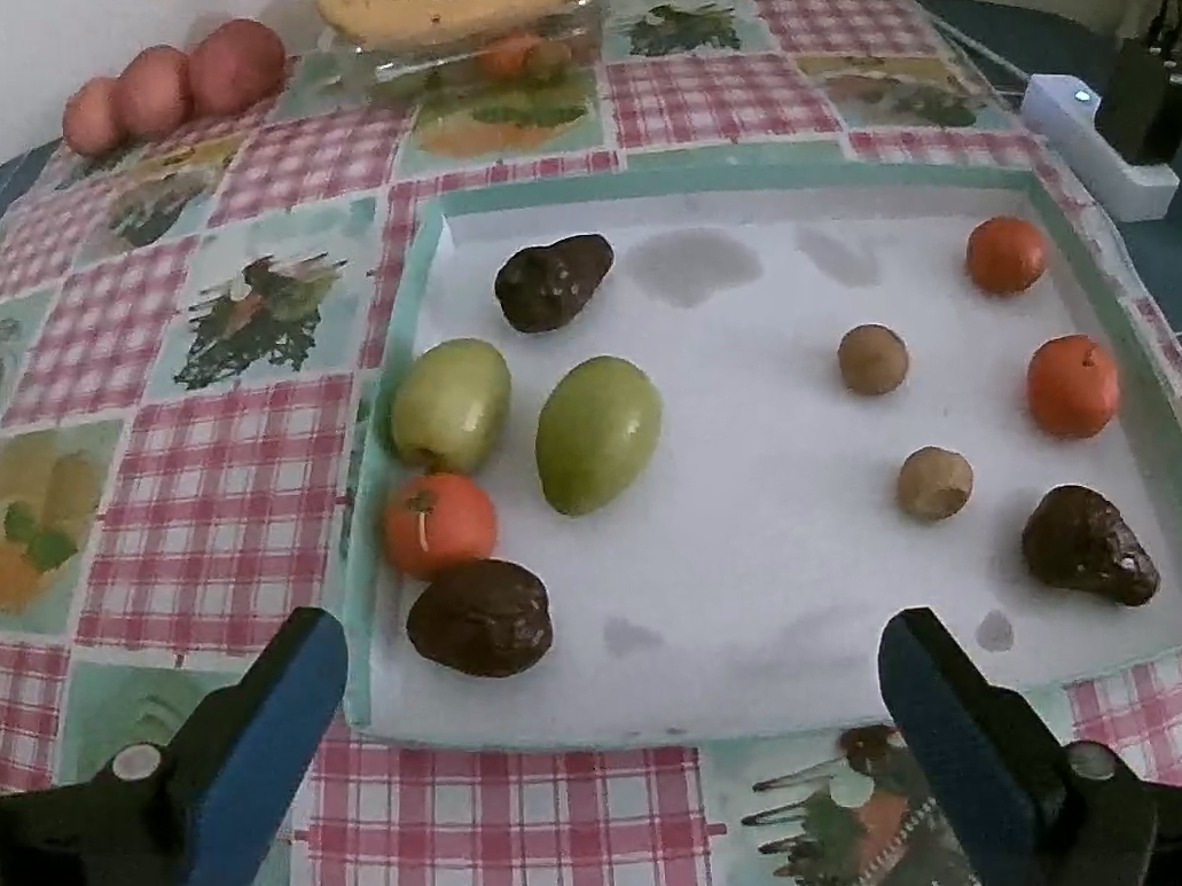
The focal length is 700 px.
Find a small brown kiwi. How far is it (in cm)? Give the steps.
Pixel: (875, 361)
Endpoints: (873, 324), (873, 394)
Span in pixels = 394 - 324 = 70 px
Physical span ≈ 2.6 cm
Distance from the camera = focal length * physical span / span in pixels = 700 * 2.6 / 70 = 26.0 cm
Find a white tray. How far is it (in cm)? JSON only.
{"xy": [728, 598], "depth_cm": 21.8}
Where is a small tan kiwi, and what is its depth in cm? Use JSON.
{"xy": [932, 480], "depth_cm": 21.3}
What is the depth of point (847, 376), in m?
0.253
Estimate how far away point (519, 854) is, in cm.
17.8
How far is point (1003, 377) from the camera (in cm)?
25.6
